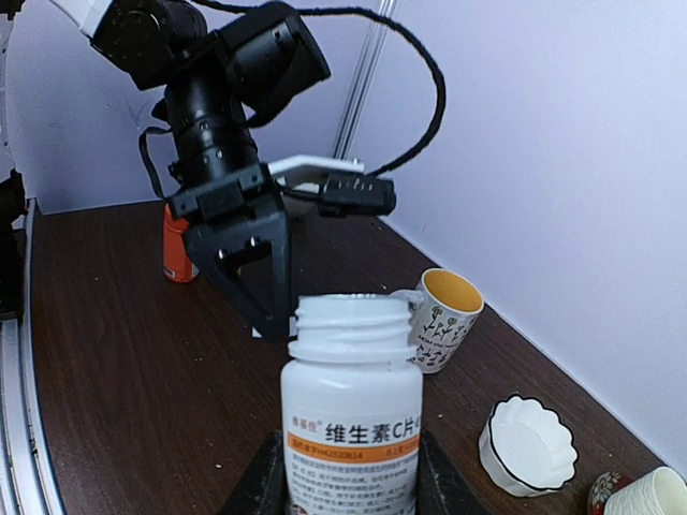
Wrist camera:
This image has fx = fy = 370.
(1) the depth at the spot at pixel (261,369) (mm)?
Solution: I'd estimate 402mm.
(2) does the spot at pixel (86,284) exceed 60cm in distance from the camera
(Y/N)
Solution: N
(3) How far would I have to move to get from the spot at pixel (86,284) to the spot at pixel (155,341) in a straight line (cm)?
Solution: About 14.4cm, straight-line.
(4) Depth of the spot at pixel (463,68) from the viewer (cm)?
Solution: About 64.6cm.
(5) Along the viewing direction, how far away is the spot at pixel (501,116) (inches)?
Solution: That's 24.0in.
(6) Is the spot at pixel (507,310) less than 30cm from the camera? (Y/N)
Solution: N
